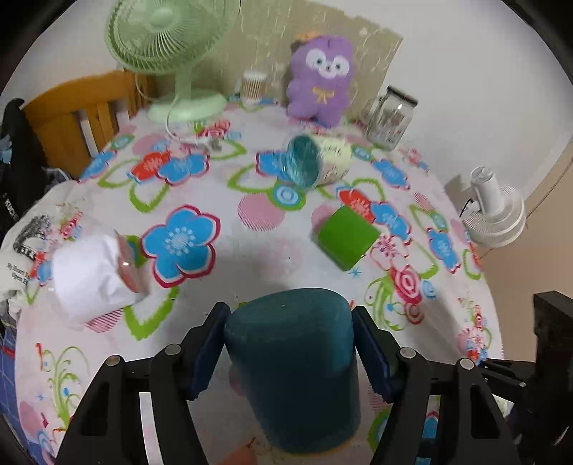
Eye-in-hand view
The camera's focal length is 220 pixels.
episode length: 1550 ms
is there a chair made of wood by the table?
yes, there is
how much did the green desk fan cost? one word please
unknown
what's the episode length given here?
1550 ms
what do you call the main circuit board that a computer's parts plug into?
the motherboard
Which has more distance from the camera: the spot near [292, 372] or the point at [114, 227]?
The more distant is the point at [114, 227].
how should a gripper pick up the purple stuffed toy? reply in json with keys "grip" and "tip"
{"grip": "gentle squeeze around the body", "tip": "lift it straight up so it doesn't knock over nearby things"}
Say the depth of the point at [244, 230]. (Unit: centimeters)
Depth: 22.6 cm.
